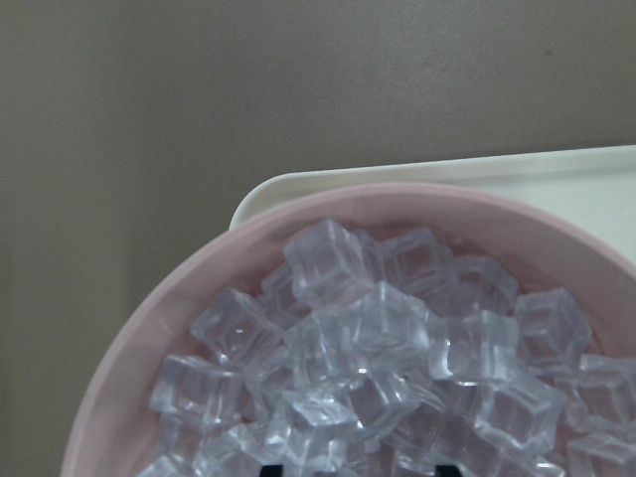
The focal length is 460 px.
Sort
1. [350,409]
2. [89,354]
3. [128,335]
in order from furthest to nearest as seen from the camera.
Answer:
[89,354]
[350,409]
[128,335]

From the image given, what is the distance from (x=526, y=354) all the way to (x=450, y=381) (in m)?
0.028

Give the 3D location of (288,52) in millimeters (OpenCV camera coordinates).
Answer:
(-17, -101, 252)

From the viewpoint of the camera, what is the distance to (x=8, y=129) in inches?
10.17

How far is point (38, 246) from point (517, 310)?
0.240 meters

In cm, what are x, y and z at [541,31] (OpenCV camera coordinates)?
(11.8, -10.9, 24.3)

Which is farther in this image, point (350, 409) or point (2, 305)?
point (2, 305)

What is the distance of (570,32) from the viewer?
24.2 cm

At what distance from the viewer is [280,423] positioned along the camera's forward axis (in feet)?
0.528

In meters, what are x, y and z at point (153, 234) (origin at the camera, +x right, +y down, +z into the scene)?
(-0.089, -0.002, 0.246)

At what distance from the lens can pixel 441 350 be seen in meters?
0.158

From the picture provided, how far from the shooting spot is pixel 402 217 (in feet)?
0.518

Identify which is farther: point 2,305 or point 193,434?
point 2,305

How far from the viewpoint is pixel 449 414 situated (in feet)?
0.569

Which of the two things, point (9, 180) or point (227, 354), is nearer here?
point (227, 354)

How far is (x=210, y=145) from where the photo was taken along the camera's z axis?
0.249 m

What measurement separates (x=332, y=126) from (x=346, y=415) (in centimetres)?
14.7

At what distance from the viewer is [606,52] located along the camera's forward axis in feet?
0.785

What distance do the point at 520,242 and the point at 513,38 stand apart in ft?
0.480

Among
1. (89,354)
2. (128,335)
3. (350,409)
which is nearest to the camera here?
(128,335)

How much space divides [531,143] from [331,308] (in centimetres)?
15.2

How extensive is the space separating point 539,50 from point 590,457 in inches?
7.69

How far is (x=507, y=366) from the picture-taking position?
0.153 metres
